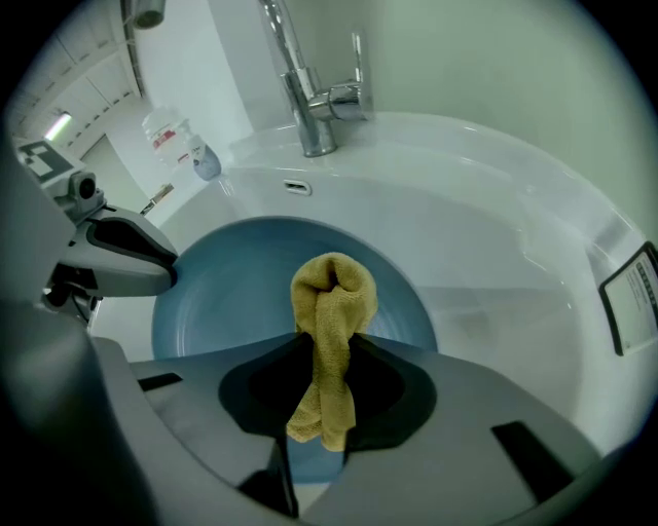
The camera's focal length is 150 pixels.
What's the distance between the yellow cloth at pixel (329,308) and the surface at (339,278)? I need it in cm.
I'd say 1.9 cm.
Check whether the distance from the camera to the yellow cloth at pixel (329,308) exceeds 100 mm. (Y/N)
N.
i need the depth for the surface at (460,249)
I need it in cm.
I'd say 9.7 cm.
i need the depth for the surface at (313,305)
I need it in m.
Estimated at 0.094 m.
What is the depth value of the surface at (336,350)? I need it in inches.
That's 3.2 in.
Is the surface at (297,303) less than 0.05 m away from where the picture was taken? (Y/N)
N.
